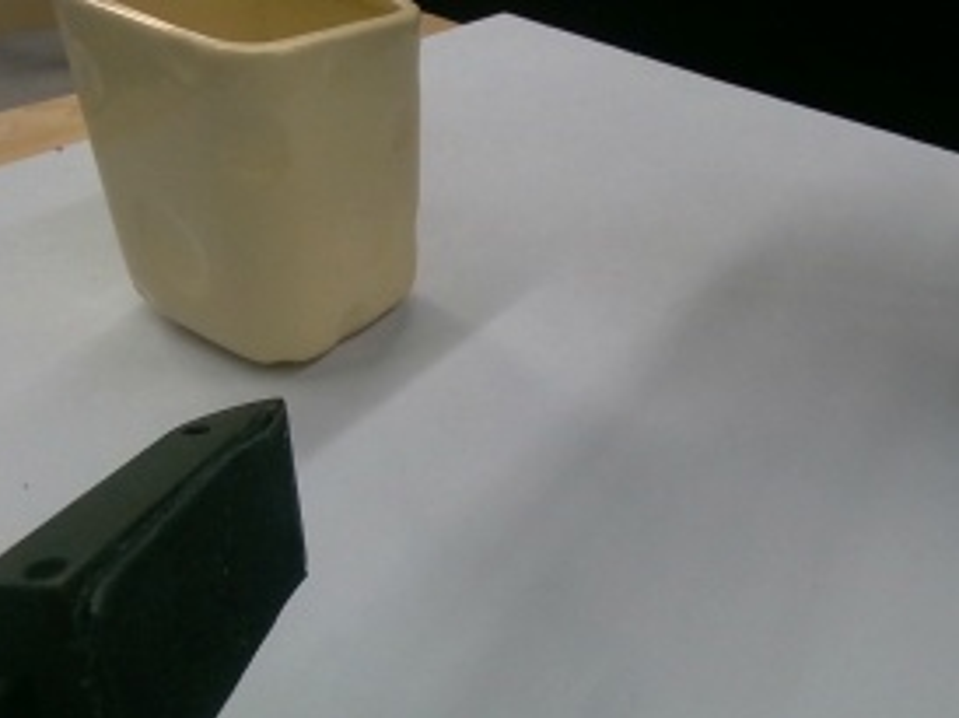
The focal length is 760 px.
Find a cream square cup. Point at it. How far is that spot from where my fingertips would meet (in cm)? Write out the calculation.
Where the fingertips would meet: pixel (655, 434), depth: about 11.2 cm
Cream square cup: pixel (246, 96), depth: about 20.2 cm
Ahead = object depth - fingertip depth = 20.2 - 11.2 = 9.0 cm
Right of the fingertips: about -10.1 cm
Down from the fingertips: about -8.9 cm
Total distance = sqrt(ahead^2 + right^2 + down^2) = sqrt(9.0^2 + (-10.1)^2 + (-8.9)^2) = 16.2 cm
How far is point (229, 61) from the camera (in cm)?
19.6
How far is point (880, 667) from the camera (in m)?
0.217
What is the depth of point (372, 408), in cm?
26.5
